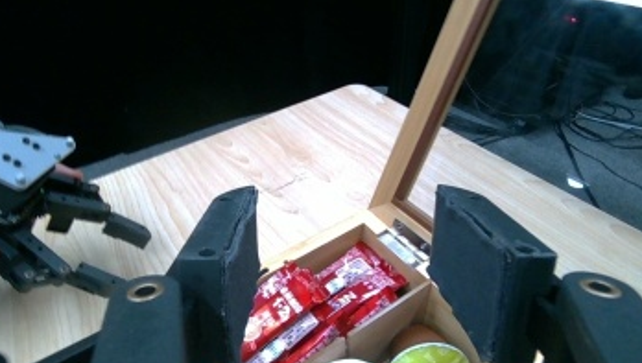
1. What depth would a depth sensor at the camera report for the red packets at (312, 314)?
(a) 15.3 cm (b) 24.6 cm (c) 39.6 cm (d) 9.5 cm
(b) 24.6 cm
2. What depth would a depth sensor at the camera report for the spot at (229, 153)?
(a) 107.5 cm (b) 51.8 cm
(b) 51.8 cm
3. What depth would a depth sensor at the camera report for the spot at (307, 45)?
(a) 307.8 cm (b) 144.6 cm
(b) 144.6 cm
